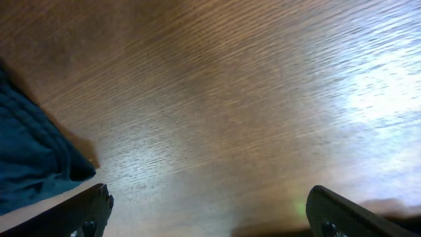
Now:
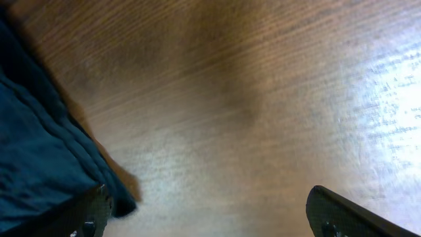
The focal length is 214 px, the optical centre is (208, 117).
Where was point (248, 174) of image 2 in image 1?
[215, 133]
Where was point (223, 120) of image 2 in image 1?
[187, 83]
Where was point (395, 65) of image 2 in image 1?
[322, 23]
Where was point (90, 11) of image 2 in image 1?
out of view
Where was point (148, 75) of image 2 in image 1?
[116, 45]
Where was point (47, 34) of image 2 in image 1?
[11, 10]
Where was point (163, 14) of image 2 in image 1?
out of view
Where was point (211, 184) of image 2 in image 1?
[184, 147]
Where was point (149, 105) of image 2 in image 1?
[120, 75]
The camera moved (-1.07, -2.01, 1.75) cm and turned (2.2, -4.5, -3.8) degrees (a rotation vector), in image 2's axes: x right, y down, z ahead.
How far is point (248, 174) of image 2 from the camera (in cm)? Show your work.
In image 1: (215, 133)
Lens distortion: small
Without the rotation = (215, 133) rotated by (-2.2, 4.5, 3.8) degrees = (231, 142)
Parallax in y = 142 - 174 = -32 px
Pixels from centre = 142 - 117 = 25 px
Depth = (focal length * move down - pixels from centre * move ahead) / parallax = (214 * (-2.01) - 25 * 1.75) / (-32) = (-430.14 - 43.75) / (-32) = -473.89 / (-32) = 14.8 cm
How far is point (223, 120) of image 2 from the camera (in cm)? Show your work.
In image 1: (187, 83)
Lens distortion: small
Without the rotation = (187, 83) rotated by (-2.2, 4.5, 3.8) degrees = (206, 91)
Parallax in y = 91 - 120 = -29 px
Pixels from centre = 91 - 117 = -26 px
Depth = (focal length * move down - pixels from centre * move ahead) / parallax = (214 * (-2.01) - (-26) * 1.75) / (-29) = (-430.14 - (-45.5)) / (-29) = -384.64 / (-29) = 13.3 cm
